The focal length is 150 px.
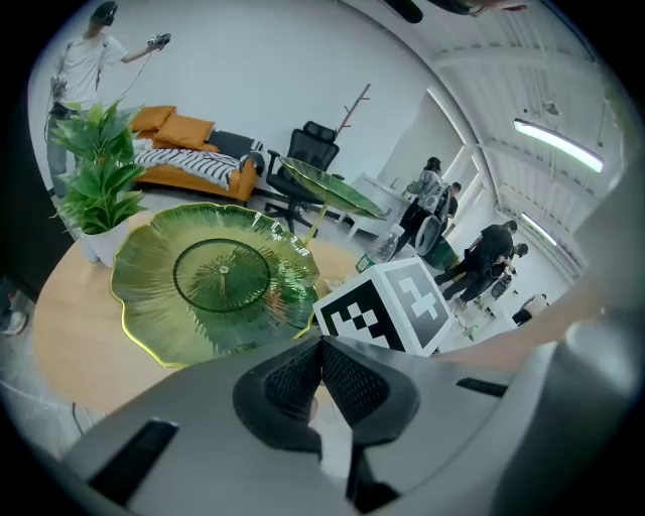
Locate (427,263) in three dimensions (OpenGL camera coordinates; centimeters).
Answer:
(236.7, -5.8, -305.0)

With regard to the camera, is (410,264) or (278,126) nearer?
(410,264)

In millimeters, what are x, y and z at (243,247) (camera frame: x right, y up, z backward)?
(-102, 18, -184)

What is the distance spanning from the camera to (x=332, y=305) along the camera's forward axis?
11.1 cm

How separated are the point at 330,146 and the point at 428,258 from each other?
3088 mm

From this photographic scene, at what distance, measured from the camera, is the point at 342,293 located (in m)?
0.106

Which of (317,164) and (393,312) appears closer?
(393,312)

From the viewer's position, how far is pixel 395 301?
3.21 inches

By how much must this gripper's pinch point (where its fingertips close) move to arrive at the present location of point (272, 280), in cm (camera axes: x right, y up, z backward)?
(-6.4, 3.1, -5.7)

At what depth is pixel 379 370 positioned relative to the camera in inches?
2.42

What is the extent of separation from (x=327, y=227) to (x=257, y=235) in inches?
71.51

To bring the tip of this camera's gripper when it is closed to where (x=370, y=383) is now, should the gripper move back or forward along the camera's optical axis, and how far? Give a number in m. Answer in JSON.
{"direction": "back", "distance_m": 0.049}

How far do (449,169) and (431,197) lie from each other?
1918 mm

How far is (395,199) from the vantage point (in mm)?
1798

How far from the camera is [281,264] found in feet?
0.612

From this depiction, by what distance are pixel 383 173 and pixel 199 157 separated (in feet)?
7.466

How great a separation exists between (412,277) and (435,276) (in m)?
3.244

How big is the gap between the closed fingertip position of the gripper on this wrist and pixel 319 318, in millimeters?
15

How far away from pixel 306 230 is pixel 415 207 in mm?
1344

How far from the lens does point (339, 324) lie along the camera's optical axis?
0.347ft

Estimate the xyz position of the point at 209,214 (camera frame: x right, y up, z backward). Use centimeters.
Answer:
(-15.0, 6.2, -17.1)

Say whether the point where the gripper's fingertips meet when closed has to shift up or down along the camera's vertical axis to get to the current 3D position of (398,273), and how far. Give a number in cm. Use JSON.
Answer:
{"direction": "up", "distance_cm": 4.5}

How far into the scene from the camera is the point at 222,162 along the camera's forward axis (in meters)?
1.102

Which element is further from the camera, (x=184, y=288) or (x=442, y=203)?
(x=442, y=203)

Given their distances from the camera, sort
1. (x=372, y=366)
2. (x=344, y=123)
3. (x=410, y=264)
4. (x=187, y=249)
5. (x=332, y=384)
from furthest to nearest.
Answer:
(x=344, y=123)
(x=187, y=249)
(x=410, y=264)
(x=332, y=384)
(x=372, y=366)

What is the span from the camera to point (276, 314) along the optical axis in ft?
0.435

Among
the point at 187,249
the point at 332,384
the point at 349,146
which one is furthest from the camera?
the point at 349,146
